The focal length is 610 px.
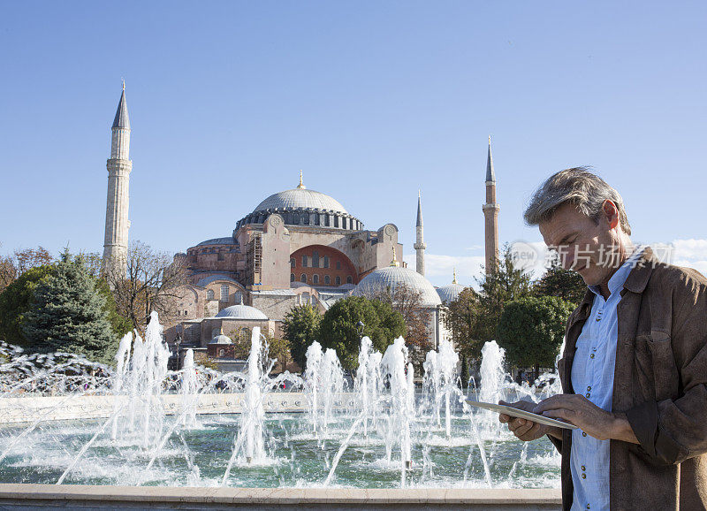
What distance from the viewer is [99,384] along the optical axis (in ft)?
55.7

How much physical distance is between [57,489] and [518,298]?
2144 centimetres

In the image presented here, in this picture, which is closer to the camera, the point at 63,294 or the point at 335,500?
the point at 335,500

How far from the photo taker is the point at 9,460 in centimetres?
725

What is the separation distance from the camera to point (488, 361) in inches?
547

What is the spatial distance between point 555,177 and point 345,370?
24.7 metres

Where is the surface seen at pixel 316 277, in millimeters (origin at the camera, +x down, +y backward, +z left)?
(1595, -45250, 2701)

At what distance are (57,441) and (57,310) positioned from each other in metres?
9.67

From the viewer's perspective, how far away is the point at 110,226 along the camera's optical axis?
31.0 meters

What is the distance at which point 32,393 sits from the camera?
45.0 ft

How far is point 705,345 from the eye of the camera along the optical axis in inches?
49.4

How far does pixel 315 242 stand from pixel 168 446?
1433 inches

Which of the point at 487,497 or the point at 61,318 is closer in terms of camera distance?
the point at 487,497

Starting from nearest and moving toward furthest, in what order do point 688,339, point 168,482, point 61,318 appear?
point 688,339, point 168,482, point 61,318

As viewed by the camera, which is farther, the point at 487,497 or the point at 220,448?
the point at 220,448

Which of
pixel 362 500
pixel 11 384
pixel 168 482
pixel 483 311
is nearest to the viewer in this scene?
pixel 362 500

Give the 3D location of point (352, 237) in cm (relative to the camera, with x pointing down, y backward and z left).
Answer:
(-136, -4628, 10)

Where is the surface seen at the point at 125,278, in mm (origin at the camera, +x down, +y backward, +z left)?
(1037, -27203, 10114)

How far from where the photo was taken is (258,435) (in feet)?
26.3

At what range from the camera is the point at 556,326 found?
19.2 metres

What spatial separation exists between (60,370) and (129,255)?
36.0ft

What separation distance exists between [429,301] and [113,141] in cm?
2016

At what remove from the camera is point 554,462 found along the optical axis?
7195 millimetres
